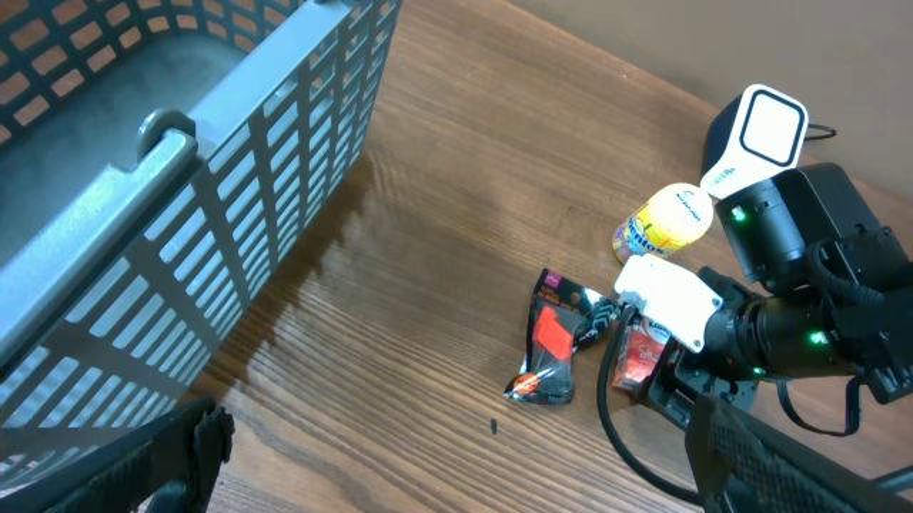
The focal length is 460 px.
Q: Q: lateral offset of the can at pixel x=674, y=218 from the end effector's fingertips. In cm, please.
A: Right by 20.2cm.
Q: What's the along-axis gap between the gripper tips and the can at pixel x=674, y=218? In cm, please.
A: 33.1cm.
